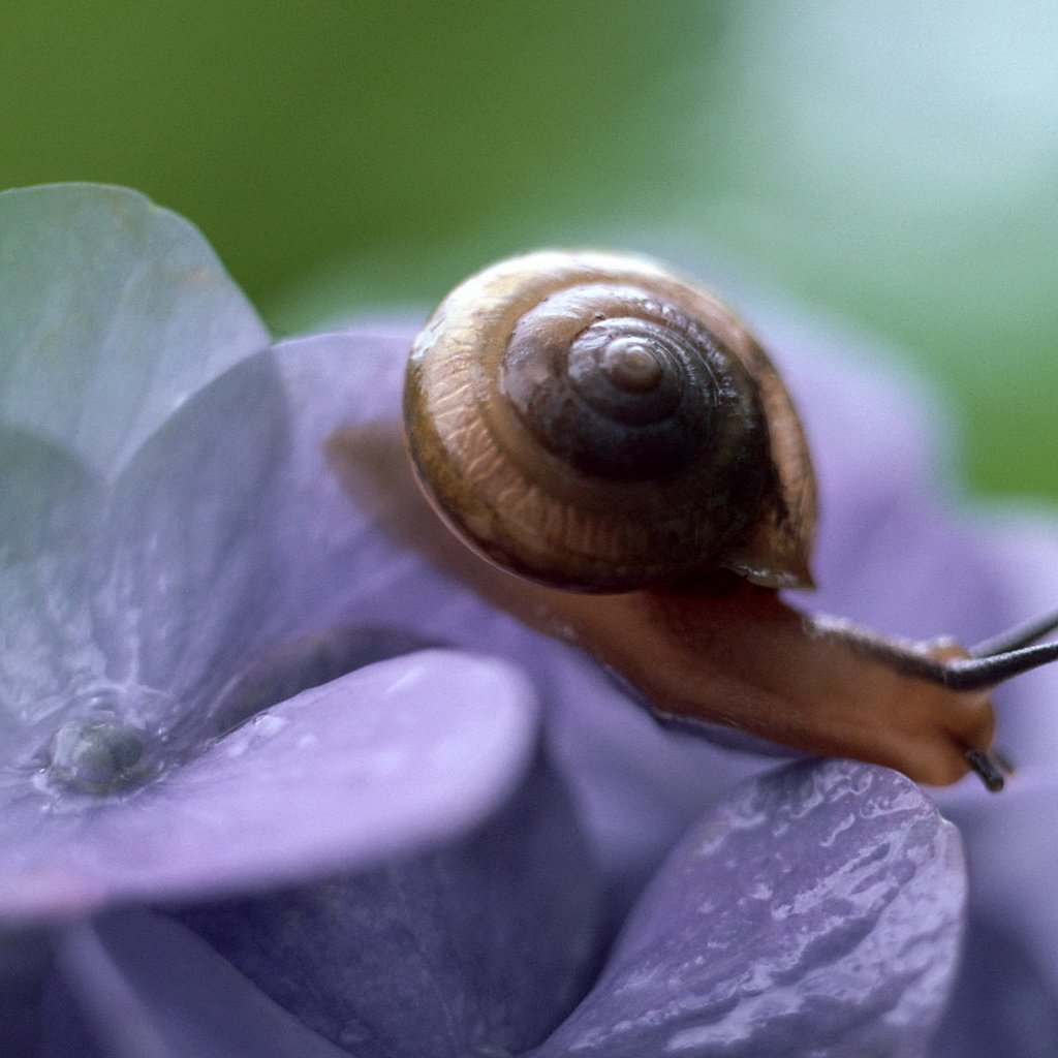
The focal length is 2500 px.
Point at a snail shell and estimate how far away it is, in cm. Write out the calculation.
Pixel: (608, 430)
Endpoints: (413, 344), (813, 522)
Apparent span = √((813 − 413)² + (522 − 344)²) = 438 px
True span ≈ 1.4 cm
Distance = focal length × true span ÷ apparent span = 2500 × 1.4 ÷ 438 = 8.0 cm
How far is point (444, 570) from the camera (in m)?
0.084
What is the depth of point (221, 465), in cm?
7.9
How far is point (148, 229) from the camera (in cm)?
7.8
